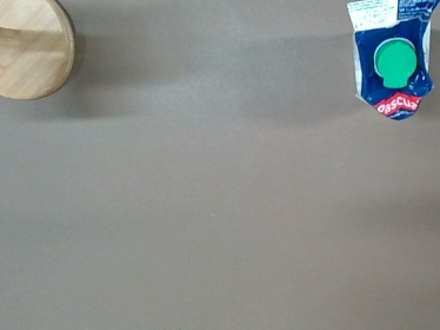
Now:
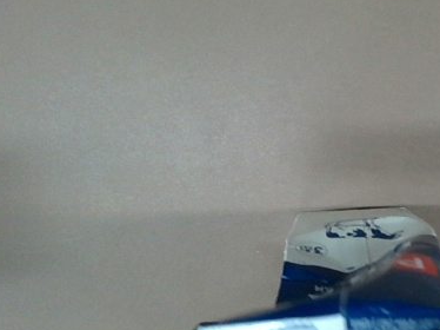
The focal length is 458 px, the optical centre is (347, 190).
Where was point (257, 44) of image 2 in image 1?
out of view
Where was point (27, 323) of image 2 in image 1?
[196, 104]
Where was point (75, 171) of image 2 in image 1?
[222, 10]
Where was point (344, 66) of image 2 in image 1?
out of view
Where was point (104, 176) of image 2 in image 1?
[239, 13]
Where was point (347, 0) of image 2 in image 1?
out of view
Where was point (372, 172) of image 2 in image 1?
hidden
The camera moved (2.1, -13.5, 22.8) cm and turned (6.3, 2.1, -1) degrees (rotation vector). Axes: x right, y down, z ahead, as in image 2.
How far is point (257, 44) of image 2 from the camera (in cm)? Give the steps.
Match in image 1: out of view, so can't triangulate
Depth ≈ 28.9 cm
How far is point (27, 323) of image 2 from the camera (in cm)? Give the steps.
Match in image 1: (196, 104)
Lens distortion: small
With the camera's turn undone = (196, 104) rotated by (-6.3, -2.1, 1) degrees = (181, 152)
Shift in y = 152 - 323 = -171 px
Pixels from centre = 152 - 190 = -38 px
Depth = (focal length · move down - pixels from centre · move ahead) / shift = (458 · (-13.5) - (-38) · 22.8) / (-171) = (-6183 - (-866.4)) / (-171) = -5316.6 / (-171) = 31.1 cm
